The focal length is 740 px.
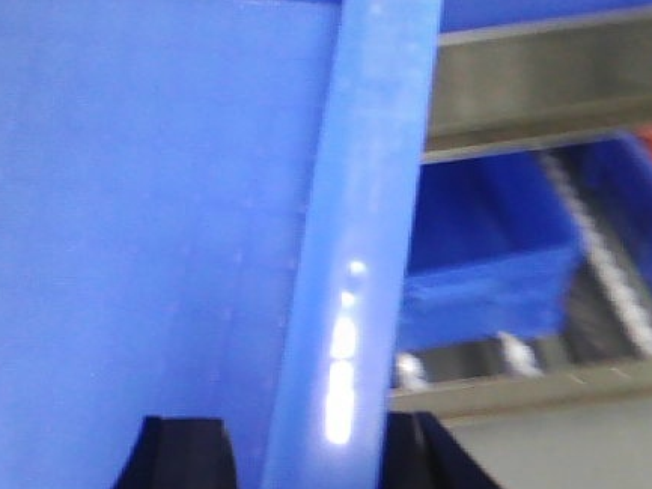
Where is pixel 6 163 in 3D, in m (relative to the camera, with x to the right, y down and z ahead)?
(-0.125, -0.032, 0.286)

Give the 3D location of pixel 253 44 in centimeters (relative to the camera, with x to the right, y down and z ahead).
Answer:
(-2.9, -8.1, 30.4)

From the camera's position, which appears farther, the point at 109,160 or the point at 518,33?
the point at 518,33

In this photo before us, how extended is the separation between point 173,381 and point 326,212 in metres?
0.128

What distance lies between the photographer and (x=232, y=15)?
309 millimetres

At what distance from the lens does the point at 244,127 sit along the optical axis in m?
0.288

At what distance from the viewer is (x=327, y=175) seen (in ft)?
0.464

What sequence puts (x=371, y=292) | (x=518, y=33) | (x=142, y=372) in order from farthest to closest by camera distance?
(x=518, y=33), (x=142, y=372), (x=371, y=292)

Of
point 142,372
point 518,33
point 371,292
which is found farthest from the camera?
point 518,33

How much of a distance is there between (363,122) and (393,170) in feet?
0.043

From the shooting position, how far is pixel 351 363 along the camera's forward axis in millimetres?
117

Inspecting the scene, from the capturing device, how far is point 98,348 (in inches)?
10.12

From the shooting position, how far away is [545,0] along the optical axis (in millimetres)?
457

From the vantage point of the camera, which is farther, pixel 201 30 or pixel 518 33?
pixel 518 33

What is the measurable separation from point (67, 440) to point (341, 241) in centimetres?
15.8

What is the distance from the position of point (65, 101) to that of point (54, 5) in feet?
0.169

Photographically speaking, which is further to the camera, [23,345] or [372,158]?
[23,345]

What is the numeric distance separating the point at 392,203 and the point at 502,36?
371 mm

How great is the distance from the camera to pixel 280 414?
111 mm

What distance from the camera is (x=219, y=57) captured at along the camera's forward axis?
0.300m

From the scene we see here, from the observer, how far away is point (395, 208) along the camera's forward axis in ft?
0.445

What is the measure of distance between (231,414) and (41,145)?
142 millimetres

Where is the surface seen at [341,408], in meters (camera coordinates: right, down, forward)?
(0.002, 0.024, 0.111)
